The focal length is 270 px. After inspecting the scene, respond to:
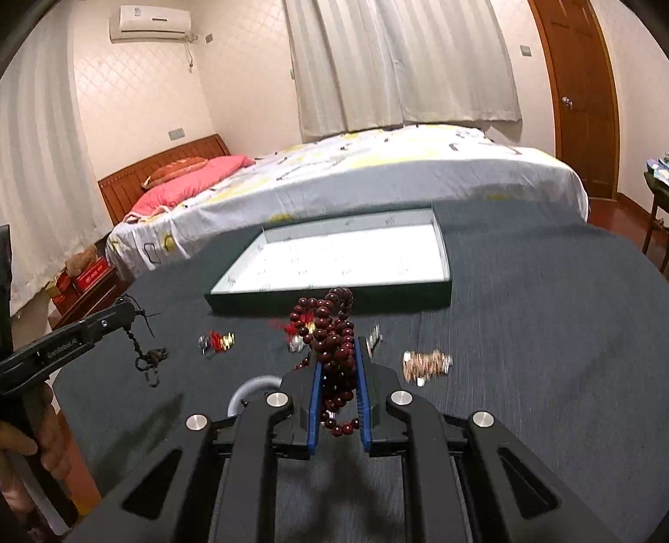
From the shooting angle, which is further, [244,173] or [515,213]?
[244,173]

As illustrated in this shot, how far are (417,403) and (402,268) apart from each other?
0.284 metres

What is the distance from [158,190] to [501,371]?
1.662 meters

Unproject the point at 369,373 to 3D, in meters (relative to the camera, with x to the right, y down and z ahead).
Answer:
(0.012, 0.035, 0.087)

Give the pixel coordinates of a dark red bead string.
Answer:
(332, 338)

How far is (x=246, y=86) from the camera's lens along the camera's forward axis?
179.8cm

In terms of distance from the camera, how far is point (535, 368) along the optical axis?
170mm

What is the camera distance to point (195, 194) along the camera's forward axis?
4.200 ft

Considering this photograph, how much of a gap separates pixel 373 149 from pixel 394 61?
3.904 ft

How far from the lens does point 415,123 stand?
1635mm

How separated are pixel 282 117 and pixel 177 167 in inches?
39.71

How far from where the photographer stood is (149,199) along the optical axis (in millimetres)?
1219

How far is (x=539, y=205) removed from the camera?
1.448ft

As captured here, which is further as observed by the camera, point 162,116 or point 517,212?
point 162,116

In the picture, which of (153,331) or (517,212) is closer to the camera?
(153,331)

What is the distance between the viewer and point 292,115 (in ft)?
6.190

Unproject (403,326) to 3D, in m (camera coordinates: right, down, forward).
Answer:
(0.070, 0.056, 0.260)

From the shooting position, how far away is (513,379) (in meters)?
0.171
